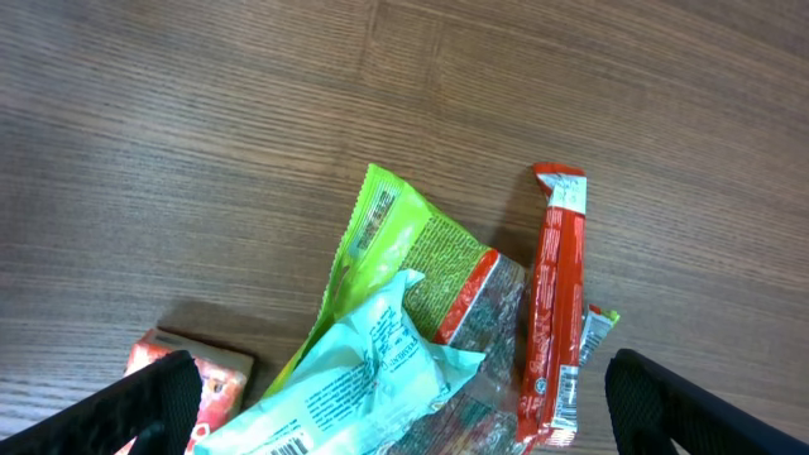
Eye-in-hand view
Question: how far do the fingers have to go forward to get to the red stick wrapper at (x=554, y=303)
Answer: About 106 mm.

Question: Need the left-right offset of the red stick wrapper at (x=554, y=303) wrt the fingertips.
Answer: 79 mm right.

Question: To center the gripper on the pale teal pouch at (x=367, y=372), go left or right?
Answer: Left.

Question: Is the separation between the green packet at (x=405, y=247) and the tool tip below 300 mm?
Answer: Yep.

Question: How far forward must the end effector still travel before its fingertips come level with the pale teal pouch at (x=367, y=372)?
Answer: About 63 mm.

